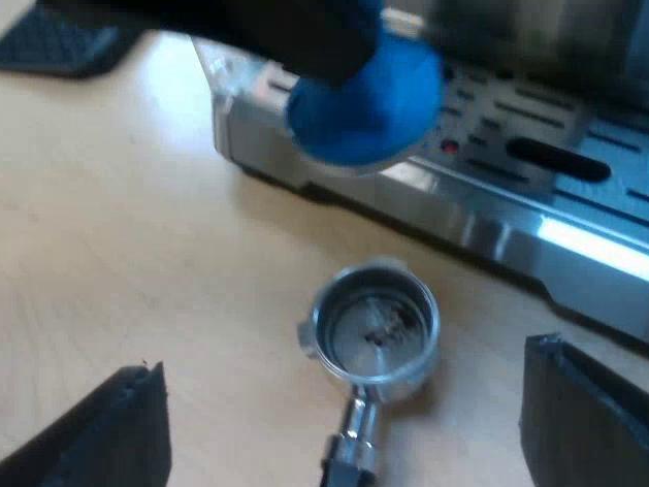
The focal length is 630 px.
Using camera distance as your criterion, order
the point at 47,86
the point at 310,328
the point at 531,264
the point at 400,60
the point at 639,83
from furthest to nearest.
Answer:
the point at 47,86 → the point at 639,83 → the point at 531,264 → the point at 310,328 → the point at 400,60

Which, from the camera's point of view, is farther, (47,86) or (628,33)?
(47,86)

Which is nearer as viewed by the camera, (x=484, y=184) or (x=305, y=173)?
(x=484, y=184)

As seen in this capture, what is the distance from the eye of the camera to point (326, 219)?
409 millimetres

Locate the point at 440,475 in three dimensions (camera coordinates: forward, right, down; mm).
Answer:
(302, 56, 111)

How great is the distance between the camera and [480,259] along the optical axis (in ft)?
1.233

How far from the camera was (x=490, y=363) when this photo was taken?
1.094ft

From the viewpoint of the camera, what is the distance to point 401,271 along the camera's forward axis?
30.2 cm

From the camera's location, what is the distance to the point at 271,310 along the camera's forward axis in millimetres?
372

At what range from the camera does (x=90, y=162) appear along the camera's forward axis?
47.1cm

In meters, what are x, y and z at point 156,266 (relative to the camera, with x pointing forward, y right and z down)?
(0.404, -0.107, 0.015)

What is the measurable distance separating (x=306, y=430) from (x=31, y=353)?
174mm

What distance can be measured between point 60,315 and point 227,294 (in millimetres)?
103

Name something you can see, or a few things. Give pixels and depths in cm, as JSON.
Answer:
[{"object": "counter", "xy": [129, 254], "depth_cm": 41.2}, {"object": "holder", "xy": [375, 324], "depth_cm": 30.4}]

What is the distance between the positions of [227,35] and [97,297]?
0.266 metres

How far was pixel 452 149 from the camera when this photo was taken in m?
0.355

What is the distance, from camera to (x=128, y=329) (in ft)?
1.234

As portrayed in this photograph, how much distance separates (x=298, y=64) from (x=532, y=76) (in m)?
0.250
